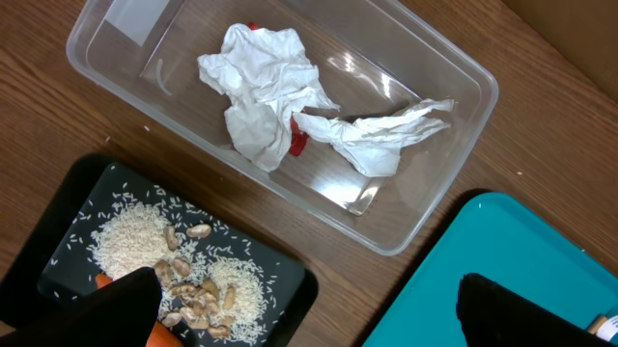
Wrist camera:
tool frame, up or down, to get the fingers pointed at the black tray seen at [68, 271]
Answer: down
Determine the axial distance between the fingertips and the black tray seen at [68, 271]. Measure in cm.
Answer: approx. 17.9 cm
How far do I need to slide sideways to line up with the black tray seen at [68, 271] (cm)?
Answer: left: 25.8 cm
